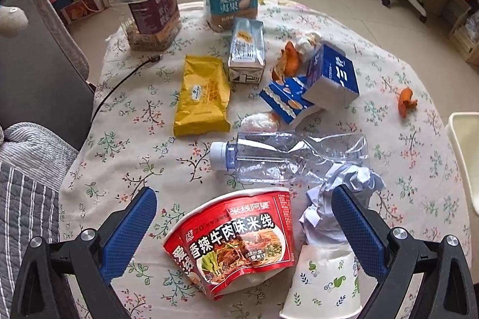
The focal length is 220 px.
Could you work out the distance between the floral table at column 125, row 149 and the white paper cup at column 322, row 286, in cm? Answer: The floral table at column 125, row 149 and the white paper cup at column 322, row 286 sit about 28.9 centimeters from each other.
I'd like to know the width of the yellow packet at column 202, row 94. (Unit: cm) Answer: Width-wise, the yellow packet at column 202, row 94 comes in at 7.0 centimeters.
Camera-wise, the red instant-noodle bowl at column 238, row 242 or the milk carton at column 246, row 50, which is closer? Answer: From the camera's viewpoint, the closer of the red instant-noodle bowl at column 238, row 242 and the milk carton at column 246, row 50 is the red instant-noodle bowl.
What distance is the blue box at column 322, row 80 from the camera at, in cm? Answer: The camera is separated from the blue box at column 322, row 80 by 23.7 centimeters.
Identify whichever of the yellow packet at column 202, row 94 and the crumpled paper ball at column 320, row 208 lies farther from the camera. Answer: Seen from the camera, of the yellow packet at column 202, row 94 and the crumpled paper ball at column 320, row 208 the further one is the yellow packet.
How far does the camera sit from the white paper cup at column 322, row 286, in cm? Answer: The white paper cup at column 322, row 286 is at a depth of 14.7 centimeters.
